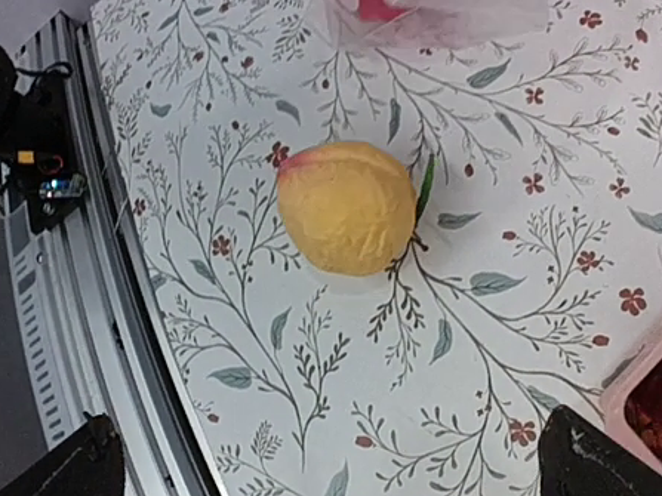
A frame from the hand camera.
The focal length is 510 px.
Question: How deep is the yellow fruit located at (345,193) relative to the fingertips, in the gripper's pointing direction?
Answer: 15.6 centimeters

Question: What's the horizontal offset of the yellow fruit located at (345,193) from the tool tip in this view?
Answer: right: 1.0 centimeters

